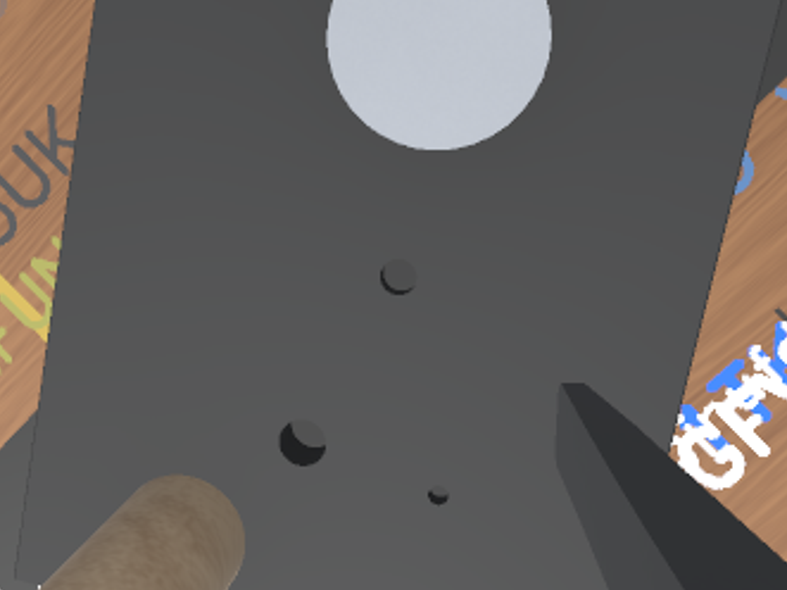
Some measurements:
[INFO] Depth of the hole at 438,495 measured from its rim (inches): 0.2 inches
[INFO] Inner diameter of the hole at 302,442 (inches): 0.4 inches
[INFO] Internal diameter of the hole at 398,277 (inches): 0.3 inches
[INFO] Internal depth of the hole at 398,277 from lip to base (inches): 0.2 inches
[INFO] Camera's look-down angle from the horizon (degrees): 77 deg
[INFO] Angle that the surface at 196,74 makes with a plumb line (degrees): 90 deg
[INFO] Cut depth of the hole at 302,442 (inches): 0.5 inches
